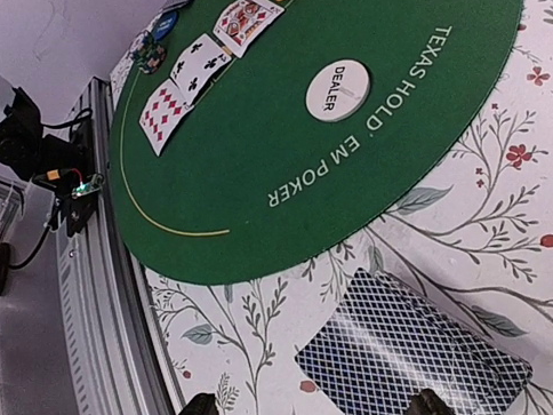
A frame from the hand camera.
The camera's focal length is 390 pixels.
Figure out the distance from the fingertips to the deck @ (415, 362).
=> 2.9 in.
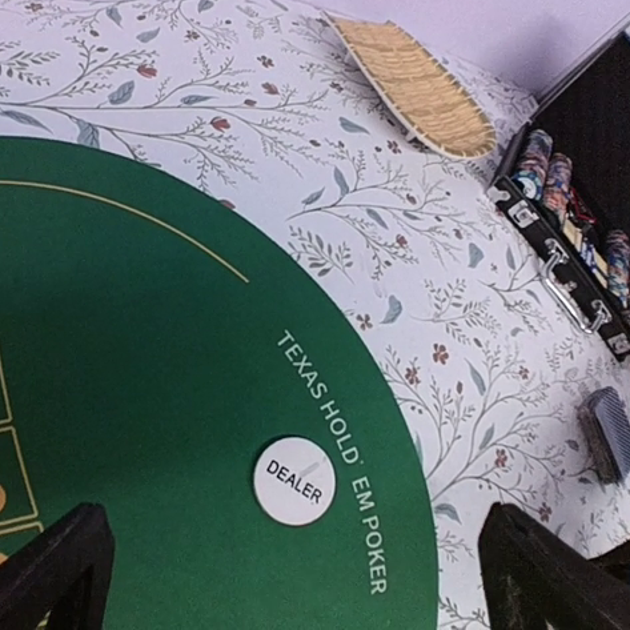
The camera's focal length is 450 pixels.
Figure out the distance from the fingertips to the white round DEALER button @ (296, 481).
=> 5.5 in.
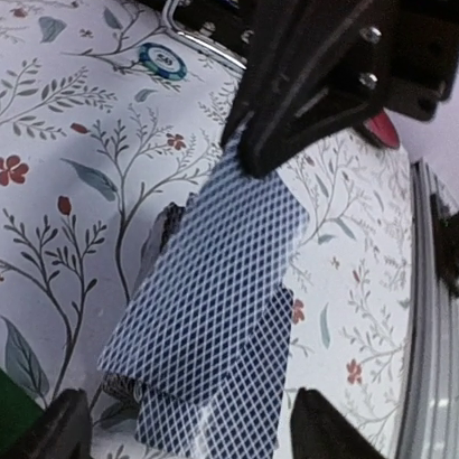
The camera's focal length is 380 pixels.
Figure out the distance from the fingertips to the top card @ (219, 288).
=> 1.5 in.
